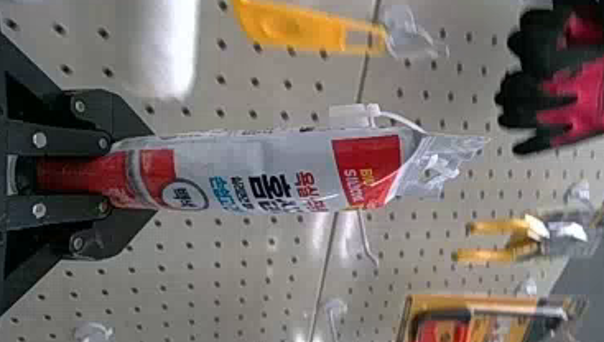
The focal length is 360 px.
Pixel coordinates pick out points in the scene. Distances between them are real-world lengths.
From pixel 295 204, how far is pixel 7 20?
0.272m

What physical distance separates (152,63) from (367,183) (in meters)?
0.242

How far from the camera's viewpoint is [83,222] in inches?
4.72

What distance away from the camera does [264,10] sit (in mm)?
205

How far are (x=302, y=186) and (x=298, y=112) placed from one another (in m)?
0.229

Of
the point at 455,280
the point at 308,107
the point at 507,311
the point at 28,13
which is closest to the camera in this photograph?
the point at 28,13

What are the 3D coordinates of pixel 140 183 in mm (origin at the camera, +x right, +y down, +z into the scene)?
(-53, 4, 118)

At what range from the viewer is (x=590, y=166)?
453 mm

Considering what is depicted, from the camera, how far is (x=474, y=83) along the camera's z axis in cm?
35.9

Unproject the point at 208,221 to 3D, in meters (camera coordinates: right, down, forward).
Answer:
(-0.095, 0.051, 0.363)

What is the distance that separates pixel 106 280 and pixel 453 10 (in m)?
0.431

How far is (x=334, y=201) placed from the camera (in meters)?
0.113

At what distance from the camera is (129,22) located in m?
0.269

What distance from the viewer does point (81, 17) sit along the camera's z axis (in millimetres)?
260

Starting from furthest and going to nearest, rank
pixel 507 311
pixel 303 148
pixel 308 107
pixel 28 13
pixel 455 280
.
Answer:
pixel 455 280 → pixel 507 311 → pixel 308 107 → pixel 28 13 → pixel 303 148

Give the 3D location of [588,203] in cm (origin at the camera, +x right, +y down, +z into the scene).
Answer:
(39.7, 4.5, 48.3)

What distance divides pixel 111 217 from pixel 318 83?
234 mm

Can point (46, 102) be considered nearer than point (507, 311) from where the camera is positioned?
Yes

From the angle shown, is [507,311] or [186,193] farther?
[507,311]

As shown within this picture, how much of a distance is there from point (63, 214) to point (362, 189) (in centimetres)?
9.1

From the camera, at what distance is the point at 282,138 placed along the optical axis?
10.9cm

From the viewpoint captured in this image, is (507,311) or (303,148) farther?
(507,311)

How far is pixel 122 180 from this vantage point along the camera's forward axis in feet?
0.392
